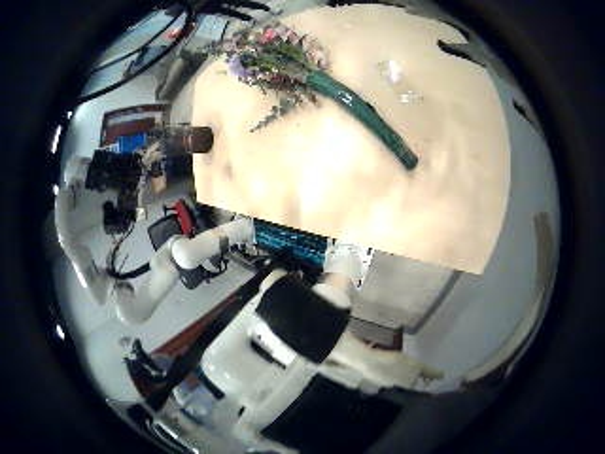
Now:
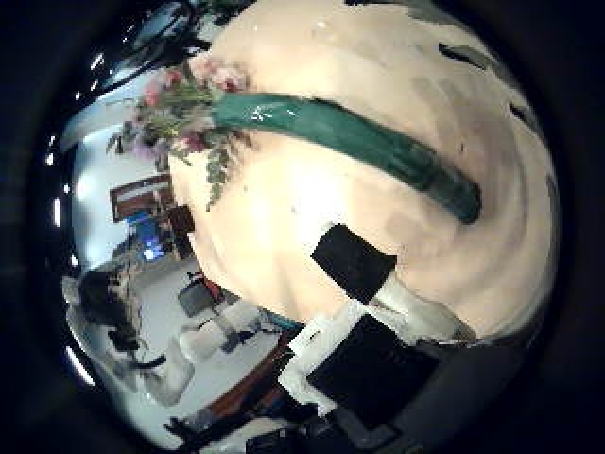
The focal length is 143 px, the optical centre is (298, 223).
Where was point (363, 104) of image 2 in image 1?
[381, 111]
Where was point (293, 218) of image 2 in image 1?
[326, 149]
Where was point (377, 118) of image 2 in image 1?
[384, 119]
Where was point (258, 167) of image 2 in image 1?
[314, 115]
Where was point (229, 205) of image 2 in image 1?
[274, 132]
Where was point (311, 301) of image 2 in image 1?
[315, 206]
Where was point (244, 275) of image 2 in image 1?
[261, 188]
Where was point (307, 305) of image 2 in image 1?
[311, 210]
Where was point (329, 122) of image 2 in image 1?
[367, 113]
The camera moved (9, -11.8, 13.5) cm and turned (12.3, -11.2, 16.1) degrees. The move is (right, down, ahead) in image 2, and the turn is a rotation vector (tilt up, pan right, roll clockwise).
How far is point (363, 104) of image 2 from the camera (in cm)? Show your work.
Match in image 1: (381, 111)
Lens distortion: too large to triangulate
Estimated depth: about 9.6 cm
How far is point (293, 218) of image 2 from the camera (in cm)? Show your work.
Match in image 1: (326, 149)
Lens distortion: too large to triangulate
Estimated depth: about 18.3 cm
